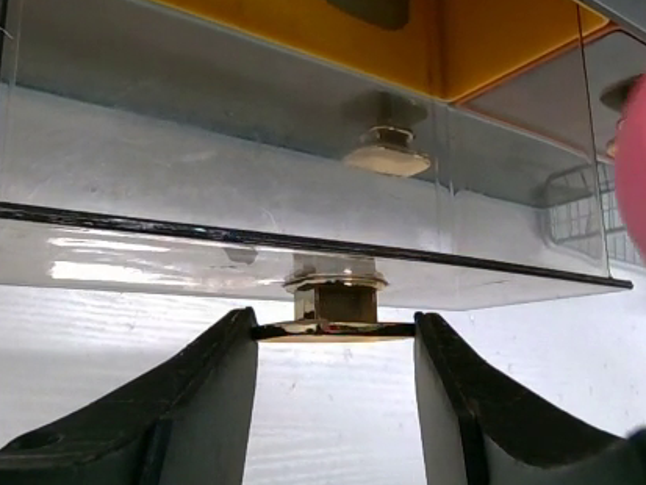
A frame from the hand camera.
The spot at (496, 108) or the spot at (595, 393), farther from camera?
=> spot at (595, 393)
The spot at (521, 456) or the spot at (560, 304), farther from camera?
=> spot at (560, 304)
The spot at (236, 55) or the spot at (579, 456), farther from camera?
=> spot at (236, 55)
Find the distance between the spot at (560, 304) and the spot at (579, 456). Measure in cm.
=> 35.3
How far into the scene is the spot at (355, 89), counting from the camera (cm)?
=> 22.5
